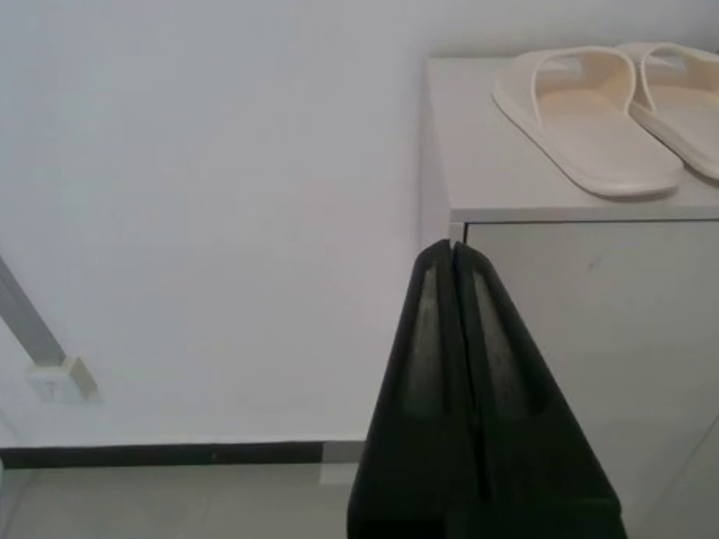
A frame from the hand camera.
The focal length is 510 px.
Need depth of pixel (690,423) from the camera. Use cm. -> 35.8cm
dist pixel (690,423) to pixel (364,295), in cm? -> 35.0cm
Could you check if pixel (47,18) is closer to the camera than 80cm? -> Yes
